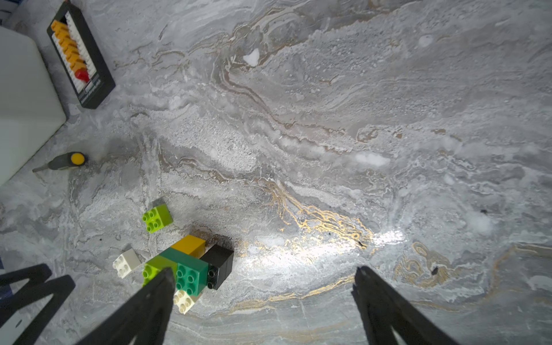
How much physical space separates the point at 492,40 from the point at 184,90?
332 mm

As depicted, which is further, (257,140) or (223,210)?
(223,210)

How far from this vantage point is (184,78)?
0.271 metres

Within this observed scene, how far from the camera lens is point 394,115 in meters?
0.198

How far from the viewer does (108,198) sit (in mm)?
350

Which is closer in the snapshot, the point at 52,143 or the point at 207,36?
the point at 207,36

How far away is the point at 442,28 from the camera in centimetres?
17.8

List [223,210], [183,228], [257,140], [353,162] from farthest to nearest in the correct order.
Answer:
[183,228], [223,210], [257,140], [353,162]

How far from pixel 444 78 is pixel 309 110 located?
12.8 centimetres

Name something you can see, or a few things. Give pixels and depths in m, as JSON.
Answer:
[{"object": "screwdriver", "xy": [63, 161], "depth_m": 0.335}, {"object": "black switch box", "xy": [79, 57], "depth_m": 0.309}]

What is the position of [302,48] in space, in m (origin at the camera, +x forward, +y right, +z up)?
(0.218, 0.040, 0.127)

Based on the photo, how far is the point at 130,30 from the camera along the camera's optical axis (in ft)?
0.958

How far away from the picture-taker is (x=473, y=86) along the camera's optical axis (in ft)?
0.578

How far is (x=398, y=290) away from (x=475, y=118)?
0.588ft

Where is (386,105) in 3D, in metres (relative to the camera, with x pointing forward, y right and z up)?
(0.199, 0.123, 0.060)

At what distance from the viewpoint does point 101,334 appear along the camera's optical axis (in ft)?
0.192

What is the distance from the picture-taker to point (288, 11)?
0.219 meters

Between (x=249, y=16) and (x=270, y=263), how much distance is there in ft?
0.965
